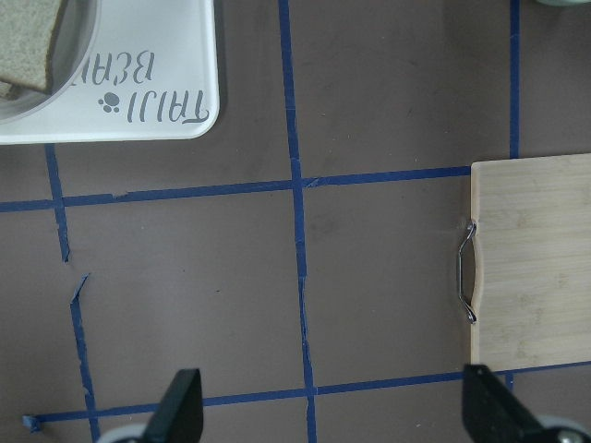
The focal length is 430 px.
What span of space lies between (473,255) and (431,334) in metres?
0.101

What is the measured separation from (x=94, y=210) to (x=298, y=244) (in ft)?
0.694

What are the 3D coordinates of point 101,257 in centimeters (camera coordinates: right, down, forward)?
(-20.2, 3.8, 44.3)

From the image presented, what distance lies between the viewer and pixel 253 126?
43.8 cm

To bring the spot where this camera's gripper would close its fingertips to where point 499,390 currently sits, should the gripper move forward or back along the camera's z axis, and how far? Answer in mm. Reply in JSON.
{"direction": "back", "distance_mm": 36}

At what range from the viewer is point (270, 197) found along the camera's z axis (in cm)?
45.0

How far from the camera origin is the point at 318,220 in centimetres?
45.8

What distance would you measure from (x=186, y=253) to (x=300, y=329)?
0.150 meters

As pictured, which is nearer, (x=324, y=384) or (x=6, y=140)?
(x=6, y=140)

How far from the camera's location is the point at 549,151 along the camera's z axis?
463 mm

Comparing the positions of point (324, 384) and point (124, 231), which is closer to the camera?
point (124, 231)

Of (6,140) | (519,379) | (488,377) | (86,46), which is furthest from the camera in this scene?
(519,379)

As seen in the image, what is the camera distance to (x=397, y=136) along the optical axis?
45.0 cm

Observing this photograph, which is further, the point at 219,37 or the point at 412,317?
the point at 412,317

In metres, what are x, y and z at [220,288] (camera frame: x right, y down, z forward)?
(-0.083, 0.072, 0.461)

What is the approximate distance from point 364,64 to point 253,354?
1.089ft

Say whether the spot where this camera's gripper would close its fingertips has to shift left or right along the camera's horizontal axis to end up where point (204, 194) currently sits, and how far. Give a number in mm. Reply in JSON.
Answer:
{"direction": "left", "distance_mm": 108}

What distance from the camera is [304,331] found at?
0.477 m

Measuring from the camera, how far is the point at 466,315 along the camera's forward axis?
48.6 centimetres

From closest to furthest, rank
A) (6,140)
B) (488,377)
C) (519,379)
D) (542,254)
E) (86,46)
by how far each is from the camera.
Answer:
(488,377), (86,46), (6,140), (542,254), (519,379)

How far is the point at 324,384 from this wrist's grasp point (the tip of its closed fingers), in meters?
0.353

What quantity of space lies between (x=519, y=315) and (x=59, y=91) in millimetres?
518

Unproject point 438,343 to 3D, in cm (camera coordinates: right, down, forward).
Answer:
(16.1, 14.0, 49.0)

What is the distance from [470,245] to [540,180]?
0.098 m

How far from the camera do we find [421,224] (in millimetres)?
466

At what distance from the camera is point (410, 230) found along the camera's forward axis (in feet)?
1.531

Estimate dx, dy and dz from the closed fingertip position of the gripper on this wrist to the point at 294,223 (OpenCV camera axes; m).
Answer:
(-0.015, -0.055, 0.297)
